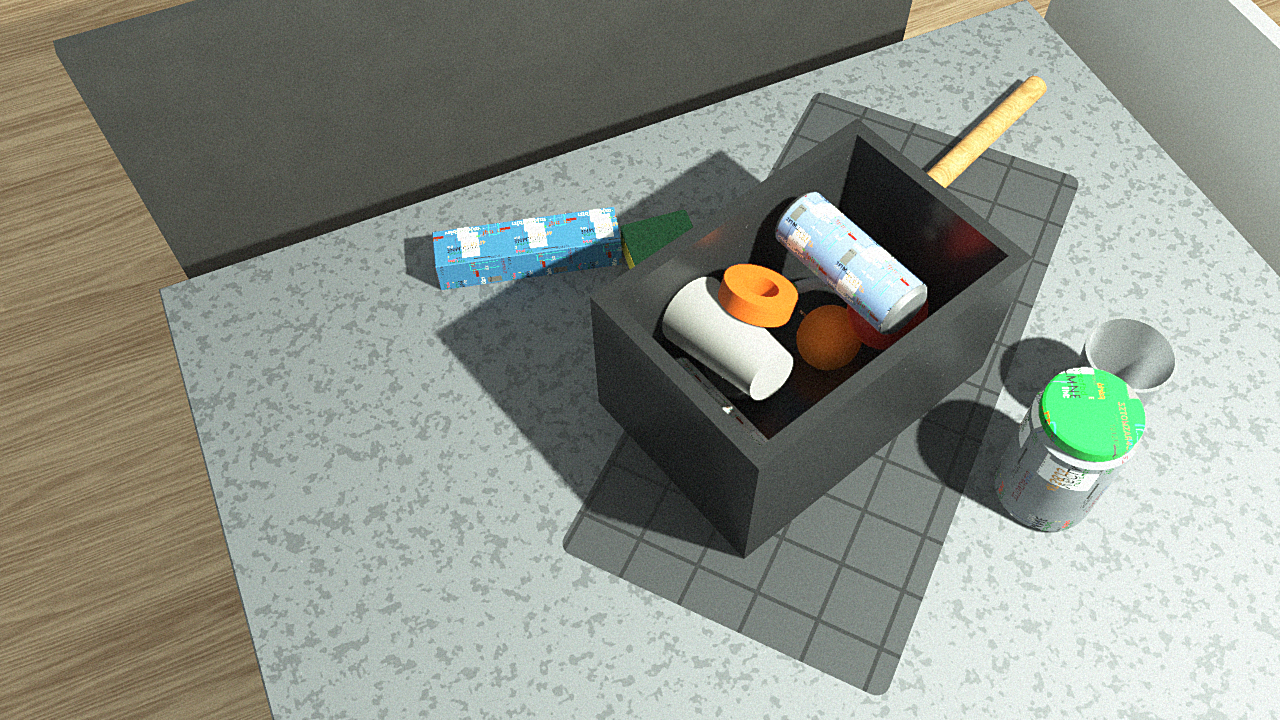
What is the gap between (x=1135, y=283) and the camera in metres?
1.122

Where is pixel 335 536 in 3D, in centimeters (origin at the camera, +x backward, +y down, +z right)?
(-99.1, 15.3, -26.3)

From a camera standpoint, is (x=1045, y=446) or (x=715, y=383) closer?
(x=1045, y=446)

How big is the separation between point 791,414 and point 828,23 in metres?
0.730

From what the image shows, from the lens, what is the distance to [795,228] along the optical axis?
0.966 metres

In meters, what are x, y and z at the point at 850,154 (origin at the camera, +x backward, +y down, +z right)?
(-1.021, -0.183, 0.188)

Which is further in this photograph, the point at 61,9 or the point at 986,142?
the point at 61,9

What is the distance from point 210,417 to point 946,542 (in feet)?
2.199

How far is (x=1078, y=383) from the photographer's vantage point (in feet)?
2.944

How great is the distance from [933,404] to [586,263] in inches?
14.11

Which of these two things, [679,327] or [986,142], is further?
[986,142]

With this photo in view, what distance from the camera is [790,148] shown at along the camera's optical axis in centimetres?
122.1

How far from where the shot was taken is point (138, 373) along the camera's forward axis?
195.4cm

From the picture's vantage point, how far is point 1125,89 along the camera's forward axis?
1312mm

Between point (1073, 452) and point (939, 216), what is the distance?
230mm

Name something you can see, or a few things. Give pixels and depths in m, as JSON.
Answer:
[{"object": "box", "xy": [527, 248], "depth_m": 1.105}]

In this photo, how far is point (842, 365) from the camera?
3.431 feet

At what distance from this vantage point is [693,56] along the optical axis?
4.919 feet
